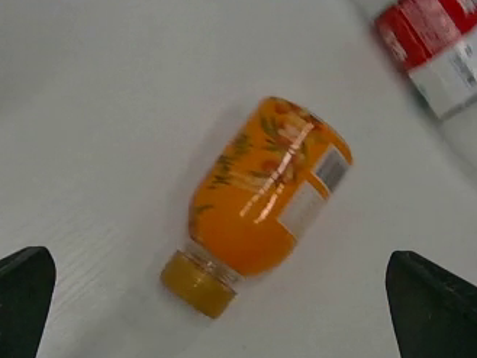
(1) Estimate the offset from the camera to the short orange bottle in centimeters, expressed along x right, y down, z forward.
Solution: (2.1, -1.7, 26.6)
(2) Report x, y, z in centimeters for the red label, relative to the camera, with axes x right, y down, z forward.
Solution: (11.8, -11.0, 34.0)
